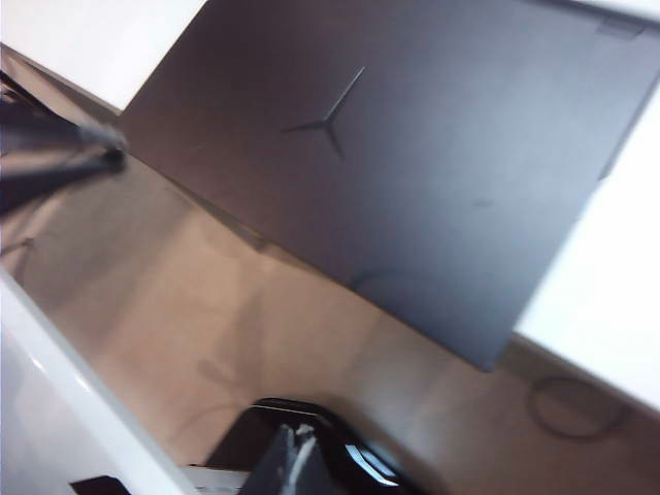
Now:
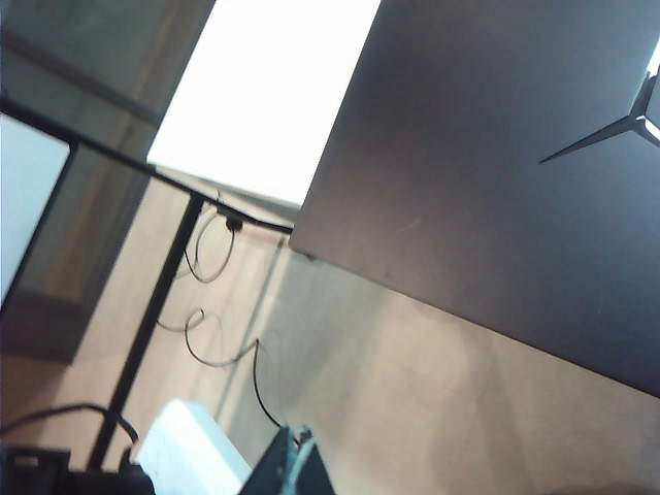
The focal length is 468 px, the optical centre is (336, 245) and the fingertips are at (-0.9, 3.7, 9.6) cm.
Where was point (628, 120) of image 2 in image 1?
[324, 122]
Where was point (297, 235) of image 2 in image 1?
[117, 128]
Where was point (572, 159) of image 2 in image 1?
[296, 135]
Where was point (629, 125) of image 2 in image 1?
[324, 125]
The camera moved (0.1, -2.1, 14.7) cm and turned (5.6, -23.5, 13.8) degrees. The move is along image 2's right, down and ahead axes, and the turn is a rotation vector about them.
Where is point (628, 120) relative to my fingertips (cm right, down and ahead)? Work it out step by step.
In image 1: (324, 122)
Lens distortion: small
Corrected for the turn = (324, 122) rotated by (-5.6, 23.5, -13.8) degrees = (496, 146)
Parallax in x = 496 - 628 = -132 px
Pixels from centre = 496 - 336 = 160 px
Depth = (focal length · move right - pixels from centre · move ahead) / parallax = (468 · 0.1 - 160 · 14.7) / (-132) = (46.8 - 2352) / (-132) = -2305.2 / (-132) = 17.5 cm
Right of the camera = (x - centre x) · depth / focal length = (628 - 336) · 17.5 / 468 = 10.9 cm
Down from the camera = (y - centre y) · depth / focal length = (120 - 245) · 17.5 / 468 = -4.7 cm
Offset = (right, down, depth) - fingertips = (10.9, -4.7, 17.5) - (-0.9, 3.7, 9.6) = (11.8, -8.4, 7.9) cm
Between the fingers? no
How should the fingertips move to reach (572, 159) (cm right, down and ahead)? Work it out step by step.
In image 1: (296, 135)
Lens distortion: small
Corrected for the turn = (296, 135) rotated by (-5.6, 23.5, -13.8) degrees = (470, 168)
Parallax in x = 470 - 572 = -102 px
Pixels from centre = 470 - 336 = 134 px
Depth = (focal length · move right - pixels from centre · move ahead) / parallax = (468 · 0.1 - 134 · 14.7) / (-102) = (46.8 - 1969.8) / (-102) = -1923 / (-102) = 18.9 cm
Right of the camera = (x - centre x) · depth / focal length = (572 - 336) · 18.9 / 468 = 9.5 cm
Down from the camera = (y - centre y) · depth / focal length = (159 - 245) · 18.9 / 468 = -3.5 cm
Offset = (right, down, depth) - fingertips = (9.5, -3.5, 18.9) - (-0.9, 3.7, 9.6) = (10.4, -7.2, 9.3) cm
Between the fingers? no
